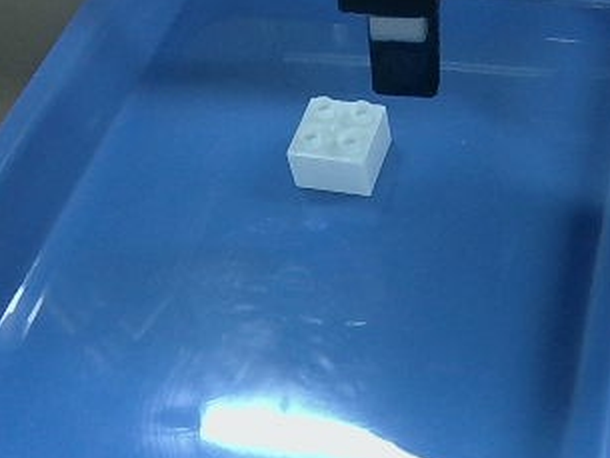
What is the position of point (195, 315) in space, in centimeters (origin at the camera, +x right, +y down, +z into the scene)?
(-4.1, 3.2, 35.0)

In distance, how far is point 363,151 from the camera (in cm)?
35.9

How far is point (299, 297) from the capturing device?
1.135ft

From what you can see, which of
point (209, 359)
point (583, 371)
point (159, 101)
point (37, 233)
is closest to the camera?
point (583, 371)

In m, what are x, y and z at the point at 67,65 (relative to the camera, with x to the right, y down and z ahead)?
(-0.099, -0.068, 0.410)

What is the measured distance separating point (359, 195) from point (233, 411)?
104 millimetres

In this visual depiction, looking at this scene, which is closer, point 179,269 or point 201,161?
point 179,269

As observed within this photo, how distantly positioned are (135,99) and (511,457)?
0.244m

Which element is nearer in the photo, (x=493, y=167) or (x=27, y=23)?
(x=493, y=167)

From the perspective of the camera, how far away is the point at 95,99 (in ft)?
1.377

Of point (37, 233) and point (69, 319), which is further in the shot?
point (37, 233)

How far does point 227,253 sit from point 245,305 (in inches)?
1.09

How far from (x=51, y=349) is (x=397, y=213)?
14.0cm

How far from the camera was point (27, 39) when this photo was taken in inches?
19.08

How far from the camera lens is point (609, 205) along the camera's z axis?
346 millimetres

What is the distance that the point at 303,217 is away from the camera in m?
0.372

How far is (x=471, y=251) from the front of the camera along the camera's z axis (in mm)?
344

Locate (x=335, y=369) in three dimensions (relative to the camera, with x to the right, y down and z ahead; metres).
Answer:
(0.010, 0.049, 0.323)

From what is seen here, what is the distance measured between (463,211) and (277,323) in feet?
0.276

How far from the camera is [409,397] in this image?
0.310 metres

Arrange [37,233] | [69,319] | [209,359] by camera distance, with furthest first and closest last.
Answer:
[37,233] > [69,319] > [209,359]

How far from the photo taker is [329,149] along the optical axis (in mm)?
364
